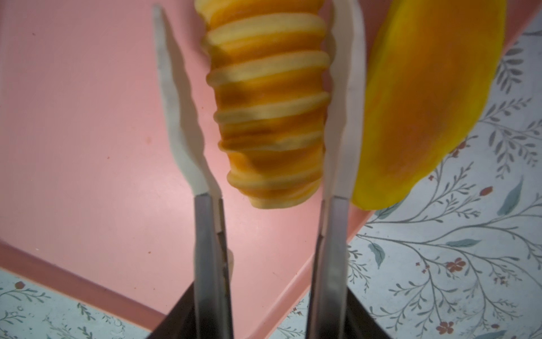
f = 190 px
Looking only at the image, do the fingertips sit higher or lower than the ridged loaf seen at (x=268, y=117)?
Lower
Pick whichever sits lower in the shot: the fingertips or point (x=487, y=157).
The fingertips
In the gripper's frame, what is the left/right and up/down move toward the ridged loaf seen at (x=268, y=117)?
Right by 1 millimetre, up by 65 millimetres
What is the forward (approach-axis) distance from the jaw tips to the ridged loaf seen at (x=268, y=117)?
30 millimetres
